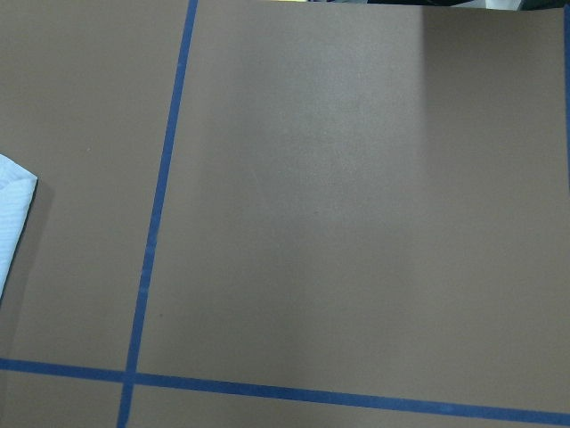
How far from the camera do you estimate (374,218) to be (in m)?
0.395

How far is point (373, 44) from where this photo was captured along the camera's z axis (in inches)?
17.20

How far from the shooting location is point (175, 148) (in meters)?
0.421

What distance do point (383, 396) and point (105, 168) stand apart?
0.344m

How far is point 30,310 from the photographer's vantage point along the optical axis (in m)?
0.391

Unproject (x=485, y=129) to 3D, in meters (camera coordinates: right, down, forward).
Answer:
(0.199, -0.082, 0.410)

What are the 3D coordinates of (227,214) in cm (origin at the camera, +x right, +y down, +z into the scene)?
(-5.7, 0.2, 40.3)

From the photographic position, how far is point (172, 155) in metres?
0.420

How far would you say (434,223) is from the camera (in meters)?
0.391

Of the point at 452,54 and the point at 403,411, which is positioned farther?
the point at 452,54

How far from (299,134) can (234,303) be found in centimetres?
17.9

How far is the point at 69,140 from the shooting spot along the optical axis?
430 millimetres

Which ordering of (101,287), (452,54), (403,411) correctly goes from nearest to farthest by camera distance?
(403,411)
(101,287)
(452,54)

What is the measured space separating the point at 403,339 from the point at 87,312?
0.964 ft

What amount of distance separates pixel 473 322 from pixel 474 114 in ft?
0.665

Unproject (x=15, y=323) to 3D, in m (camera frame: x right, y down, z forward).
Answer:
(-0.257, 0.105, 0.389)

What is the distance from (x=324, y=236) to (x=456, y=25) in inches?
10.56

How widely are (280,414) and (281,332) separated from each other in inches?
2.71

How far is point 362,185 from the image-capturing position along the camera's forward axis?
403 millimetres

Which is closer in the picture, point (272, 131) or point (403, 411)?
point (403, 411)

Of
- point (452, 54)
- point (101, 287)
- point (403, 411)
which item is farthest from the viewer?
point (452, 54)

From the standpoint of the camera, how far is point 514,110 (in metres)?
0.413

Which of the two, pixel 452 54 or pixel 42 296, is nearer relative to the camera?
pixel 42 296
